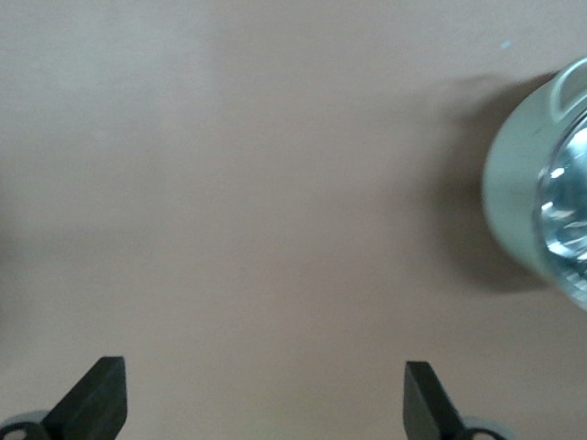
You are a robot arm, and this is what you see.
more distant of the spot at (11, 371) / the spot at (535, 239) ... the spot at (11, 371)
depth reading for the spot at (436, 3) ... 51.1 centimetres
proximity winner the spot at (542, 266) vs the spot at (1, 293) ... the spot at (542, 266)
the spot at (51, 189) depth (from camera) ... 56.4 centimetres
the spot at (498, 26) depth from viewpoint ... 51.9 centimetres
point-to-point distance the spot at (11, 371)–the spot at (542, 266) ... 66.8 centimetres
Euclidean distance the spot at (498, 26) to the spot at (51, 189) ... 55.1 centimetres
